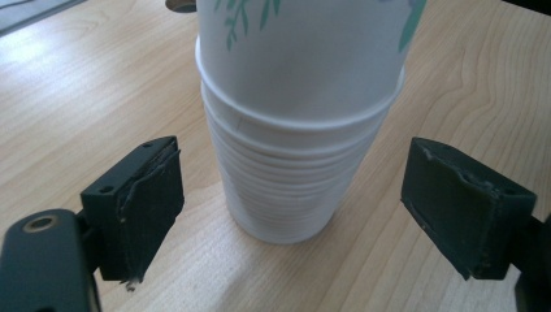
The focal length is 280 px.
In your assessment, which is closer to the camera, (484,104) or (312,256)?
(312,256)

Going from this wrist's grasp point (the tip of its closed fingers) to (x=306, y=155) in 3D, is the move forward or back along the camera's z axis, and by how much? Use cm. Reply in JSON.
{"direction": "back", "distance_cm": 2.0}

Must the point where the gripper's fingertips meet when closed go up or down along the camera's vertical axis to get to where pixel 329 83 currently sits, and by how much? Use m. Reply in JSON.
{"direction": "up", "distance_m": 0.021}

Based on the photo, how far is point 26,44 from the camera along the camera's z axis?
0.854 ft

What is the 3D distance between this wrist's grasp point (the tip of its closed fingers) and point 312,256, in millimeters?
81

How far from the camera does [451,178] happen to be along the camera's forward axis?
0.078 metres

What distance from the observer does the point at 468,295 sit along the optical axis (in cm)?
15.8

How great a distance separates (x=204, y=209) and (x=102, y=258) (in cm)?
10.9

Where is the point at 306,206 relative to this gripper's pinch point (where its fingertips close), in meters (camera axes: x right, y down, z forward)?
(0.004, 0.020, 0.013)

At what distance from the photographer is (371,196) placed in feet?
0.622

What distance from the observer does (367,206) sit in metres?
0.186

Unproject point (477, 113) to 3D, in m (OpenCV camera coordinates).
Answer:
(0.171, -0.036, 0.237)

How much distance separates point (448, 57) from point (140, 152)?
30.2 centimetres

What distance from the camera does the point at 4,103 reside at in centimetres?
22.1

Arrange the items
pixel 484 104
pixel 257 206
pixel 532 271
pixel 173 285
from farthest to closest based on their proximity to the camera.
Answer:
pixel 484 104 > pixel 173 285 > pixel 257 206 > pixel 532 271

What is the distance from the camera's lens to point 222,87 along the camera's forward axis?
0.084m

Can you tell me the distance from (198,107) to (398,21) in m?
0.185

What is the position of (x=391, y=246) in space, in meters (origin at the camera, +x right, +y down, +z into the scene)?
(0.071, 0.055, 0.172)

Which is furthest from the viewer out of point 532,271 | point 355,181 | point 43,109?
point 43,109

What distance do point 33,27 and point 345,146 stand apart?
339mm

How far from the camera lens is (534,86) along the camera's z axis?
0.259 meters

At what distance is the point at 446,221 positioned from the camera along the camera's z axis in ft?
0.268

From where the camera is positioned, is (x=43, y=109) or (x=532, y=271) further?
(x=43, y=109)

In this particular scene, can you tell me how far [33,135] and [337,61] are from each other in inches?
9.31

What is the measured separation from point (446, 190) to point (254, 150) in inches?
2.32

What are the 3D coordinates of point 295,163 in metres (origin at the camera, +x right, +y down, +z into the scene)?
(0.007, 0.002, 0.095)
